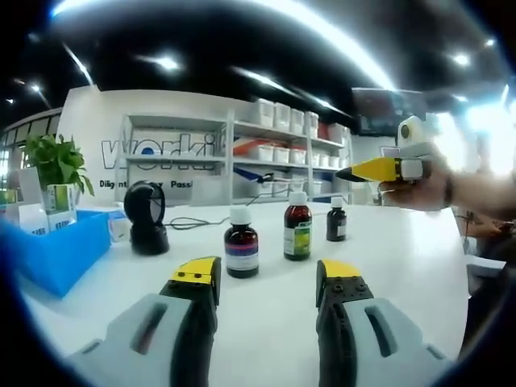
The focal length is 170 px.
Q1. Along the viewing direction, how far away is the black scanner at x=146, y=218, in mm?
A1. It's roughly 259 mm from the lens.

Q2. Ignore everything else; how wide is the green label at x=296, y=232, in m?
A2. 0.044 m, roughly.

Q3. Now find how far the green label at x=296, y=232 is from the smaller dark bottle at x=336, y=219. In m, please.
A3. approx 0.137 m

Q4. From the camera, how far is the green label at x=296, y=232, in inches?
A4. Close to 10.7 in.

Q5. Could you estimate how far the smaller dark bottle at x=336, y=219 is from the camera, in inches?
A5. 14.0 in or so.

